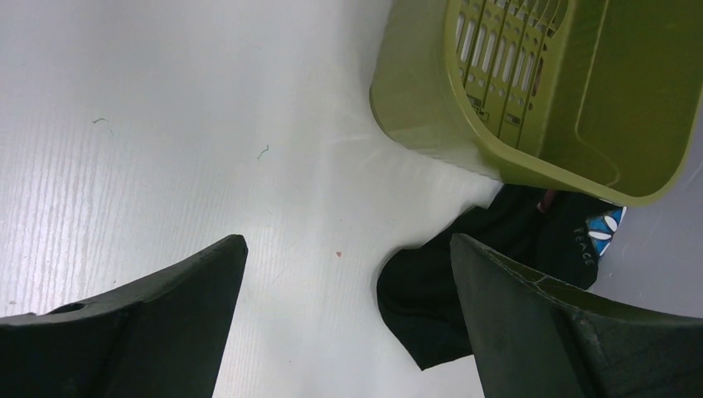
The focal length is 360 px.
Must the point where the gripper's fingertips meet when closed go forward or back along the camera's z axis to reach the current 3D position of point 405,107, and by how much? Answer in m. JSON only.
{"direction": "forward", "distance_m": 0.150}

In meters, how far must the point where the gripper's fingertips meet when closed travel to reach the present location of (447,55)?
0.141

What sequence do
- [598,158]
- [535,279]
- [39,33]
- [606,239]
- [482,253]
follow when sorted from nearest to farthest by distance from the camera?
[535,279] → [482,253] → [39,33] → [598,158] → [606,239]

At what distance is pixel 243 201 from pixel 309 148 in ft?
0.277

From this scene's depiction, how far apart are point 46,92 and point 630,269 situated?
0.639 metres

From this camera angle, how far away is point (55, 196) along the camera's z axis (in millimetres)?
288

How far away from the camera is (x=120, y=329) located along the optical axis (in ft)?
0.227

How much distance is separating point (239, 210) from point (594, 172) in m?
0.367

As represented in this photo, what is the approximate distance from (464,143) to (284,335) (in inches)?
10.24

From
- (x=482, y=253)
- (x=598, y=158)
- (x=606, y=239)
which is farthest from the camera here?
(x=606, y=239)

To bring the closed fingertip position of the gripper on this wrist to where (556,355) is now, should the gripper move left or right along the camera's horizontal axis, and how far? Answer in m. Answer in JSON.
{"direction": "right", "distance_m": 0.044}

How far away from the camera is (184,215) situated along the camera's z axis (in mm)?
325

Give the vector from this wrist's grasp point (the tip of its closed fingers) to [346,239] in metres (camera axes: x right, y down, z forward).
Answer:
(-0.001, 0.025, 0.236)

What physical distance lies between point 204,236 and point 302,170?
0.112 m

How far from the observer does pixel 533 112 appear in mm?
443

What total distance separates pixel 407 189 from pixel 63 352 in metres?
0.372

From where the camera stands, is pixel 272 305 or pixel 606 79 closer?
pixel 272 305

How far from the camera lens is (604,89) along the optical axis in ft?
1.306

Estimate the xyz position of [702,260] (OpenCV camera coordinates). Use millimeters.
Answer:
(383, 66, 387)

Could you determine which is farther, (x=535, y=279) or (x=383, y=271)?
(x=383, y=271)

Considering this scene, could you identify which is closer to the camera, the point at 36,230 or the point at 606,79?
the point at 36,230

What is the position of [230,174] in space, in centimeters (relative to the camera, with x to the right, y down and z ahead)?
(-11.2, -2.4, 33.7)

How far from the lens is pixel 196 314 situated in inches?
4.03

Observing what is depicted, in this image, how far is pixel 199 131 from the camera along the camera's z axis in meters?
0.324

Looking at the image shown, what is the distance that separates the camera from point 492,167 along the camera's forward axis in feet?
0.980

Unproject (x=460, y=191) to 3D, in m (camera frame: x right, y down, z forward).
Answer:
(0.135, -0.010, 0.437)

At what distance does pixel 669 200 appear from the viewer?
420mm
